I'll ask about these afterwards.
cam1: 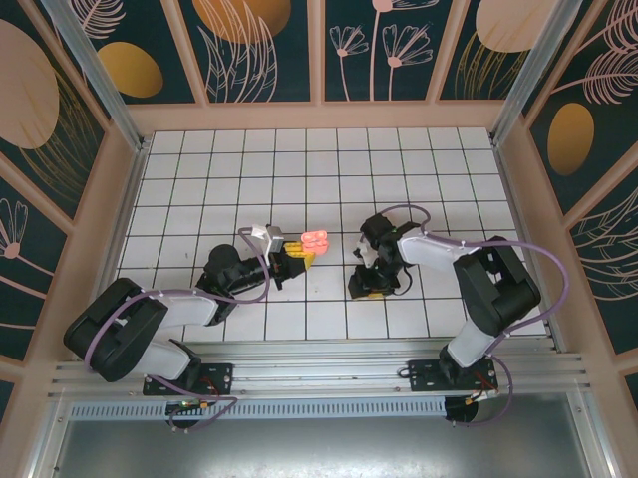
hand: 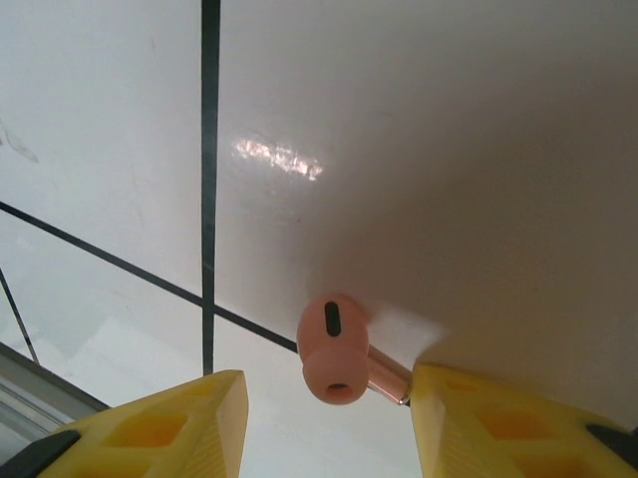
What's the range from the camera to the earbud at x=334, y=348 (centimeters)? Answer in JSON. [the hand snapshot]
{"result_cm": 7.7}
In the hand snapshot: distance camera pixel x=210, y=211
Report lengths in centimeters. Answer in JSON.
{"result_cm": 9.2}
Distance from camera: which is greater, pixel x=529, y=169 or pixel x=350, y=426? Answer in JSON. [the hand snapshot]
{"result": "pixel x=350, y=426"}
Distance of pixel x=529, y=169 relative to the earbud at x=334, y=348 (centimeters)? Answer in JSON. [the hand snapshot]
{"result_cm": 4.6}
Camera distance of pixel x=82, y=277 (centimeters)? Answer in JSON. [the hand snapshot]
{"result_cm": 13.2}
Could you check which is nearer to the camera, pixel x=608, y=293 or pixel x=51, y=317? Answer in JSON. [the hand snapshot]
{"result": "pixel x=608, y=293"}
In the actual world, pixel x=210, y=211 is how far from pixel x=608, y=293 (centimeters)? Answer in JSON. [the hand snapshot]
{"result_cm": 7.9}
